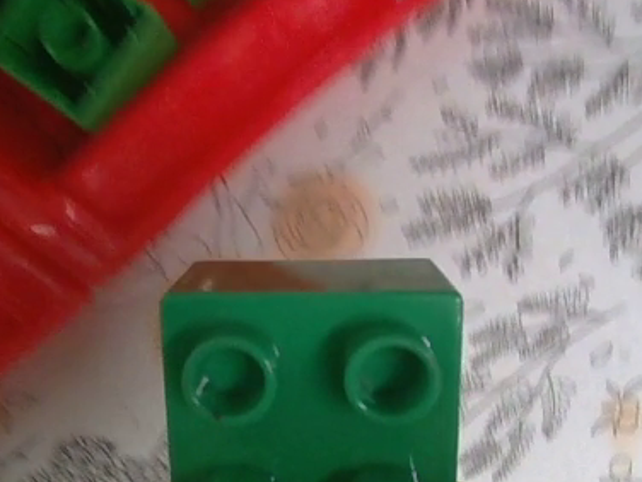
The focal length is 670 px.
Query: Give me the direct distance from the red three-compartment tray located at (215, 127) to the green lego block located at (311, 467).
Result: 11 centimeters
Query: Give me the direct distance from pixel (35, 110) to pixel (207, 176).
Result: 6 centimeters
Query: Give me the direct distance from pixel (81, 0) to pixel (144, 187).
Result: 5 centimeters
